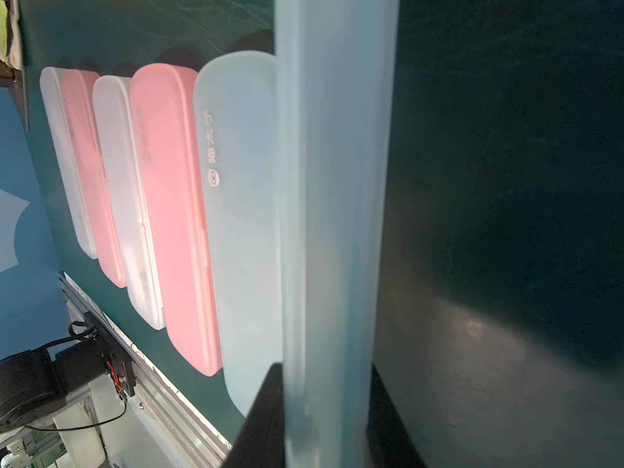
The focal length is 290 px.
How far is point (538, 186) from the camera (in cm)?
8.8
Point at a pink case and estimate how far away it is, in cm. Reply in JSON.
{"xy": [163, 82], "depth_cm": 17.7}
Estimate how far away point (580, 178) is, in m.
0.082
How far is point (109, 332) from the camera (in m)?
0.488
